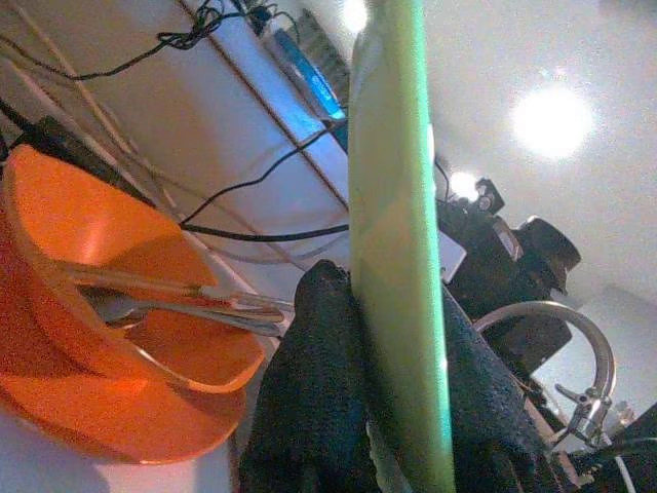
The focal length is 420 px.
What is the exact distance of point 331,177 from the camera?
490mm

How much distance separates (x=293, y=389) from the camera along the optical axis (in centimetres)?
6.2

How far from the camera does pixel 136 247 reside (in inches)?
13.02

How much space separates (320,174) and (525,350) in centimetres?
47.3

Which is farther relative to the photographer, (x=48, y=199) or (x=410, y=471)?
(x=48, y=199)

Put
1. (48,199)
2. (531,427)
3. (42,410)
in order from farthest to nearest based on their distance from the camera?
1. (48,199)
2. (42,410)
3. (531,427)

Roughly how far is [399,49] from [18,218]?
0.20 meters

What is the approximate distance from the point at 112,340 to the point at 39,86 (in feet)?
1.11

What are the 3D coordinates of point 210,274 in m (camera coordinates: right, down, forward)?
(-0.104, 0.021, 0.363)

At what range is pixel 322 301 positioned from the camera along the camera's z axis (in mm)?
75

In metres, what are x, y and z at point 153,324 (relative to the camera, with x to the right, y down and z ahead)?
(-0.130, 0.054, 0.306)

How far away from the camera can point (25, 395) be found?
19.2cm

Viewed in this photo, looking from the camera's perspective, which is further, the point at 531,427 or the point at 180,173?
the point at 180,173

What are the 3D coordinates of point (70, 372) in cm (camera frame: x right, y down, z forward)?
(-14.3, 6.6, 22.7)

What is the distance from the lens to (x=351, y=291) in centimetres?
8.2

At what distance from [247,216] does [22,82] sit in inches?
9.73

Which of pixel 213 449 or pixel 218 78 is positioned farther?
pixel 218 78

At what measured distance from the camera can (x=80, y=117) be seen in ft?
1.35

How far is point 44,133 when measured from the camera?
14.49 inches

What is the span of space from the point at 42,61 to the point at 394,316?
469 mm

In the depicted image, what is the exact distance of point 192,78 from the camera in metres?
0.42

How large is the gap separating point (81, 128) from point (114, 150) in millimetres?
35

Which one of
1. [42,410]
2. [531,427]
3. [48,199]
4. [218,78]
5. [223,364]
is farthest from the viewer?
[218,78]
